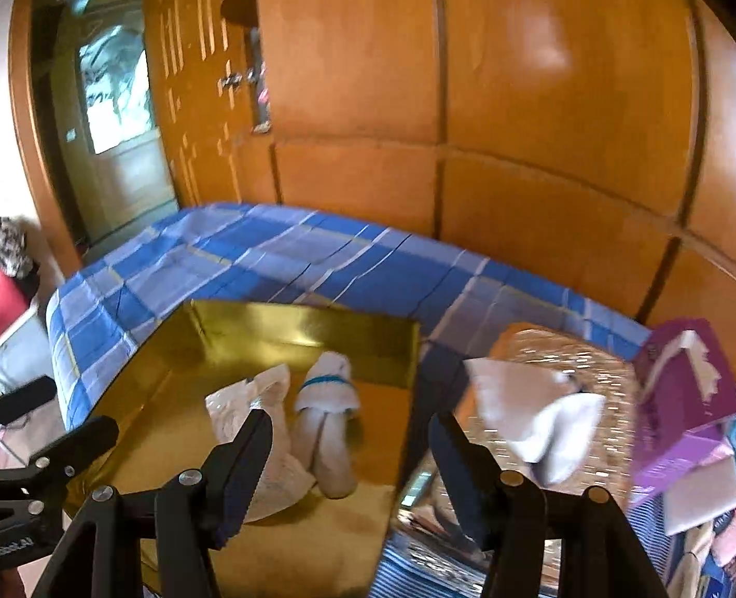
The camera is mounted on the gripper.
Operator: What's the distance to the surface at (100,193) from the camera position (centimetres)? Spell it out.
Robot: two hundred twenty-four centimetres
Operator: is the surface at (300,456) behind the surface at (384,319) depth-wise
Robot: no
Operator: With the surface at (331,390) as zero, what's the depth of the surface at (315,216) (centimetres)? Spell it out.
Robot: thirty-nine centimetres
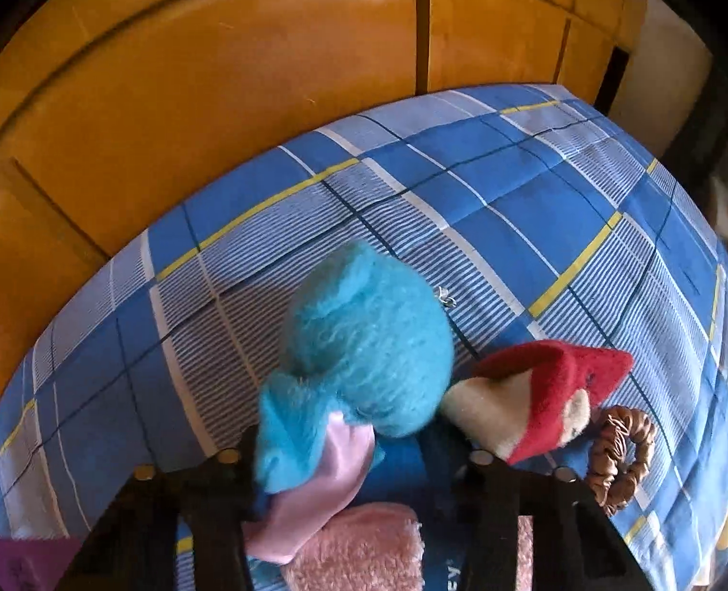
Operator: What's the distance to the surface at (510,212) from the camera position (centimetres)? Spell it out.
Robot: seventeen centimetres
Operator: is the surface at (423,254) behind the surface at (339,402) depth-wise
Robot: yes
Operator: With the surface at (552,174) as zero, what's the depth of the surface at (546,113) (centimetres)? Spell it out.
Robot: six centimetres
